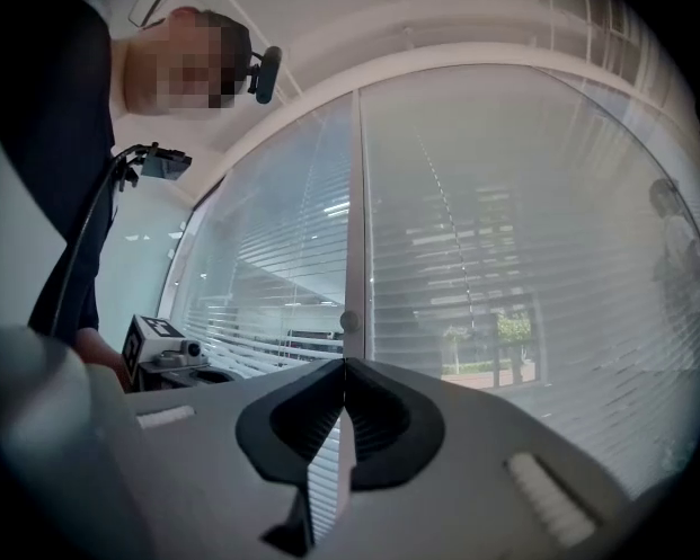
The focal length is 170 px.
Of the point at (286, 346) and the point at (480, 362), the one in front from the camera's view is the point at (480, 362).
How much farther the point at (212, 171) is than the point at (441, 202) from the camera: 131.1 cm.
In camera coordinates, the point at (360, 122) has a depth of 53.7 cm.
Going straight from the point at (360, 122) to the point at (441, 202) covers 55.8 cm.
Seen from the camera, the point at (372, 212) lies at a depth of 35.0 cm.
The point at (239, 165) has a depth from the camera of 102.2 cm.
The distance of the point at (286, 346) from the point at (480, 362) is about 35.0 cm.
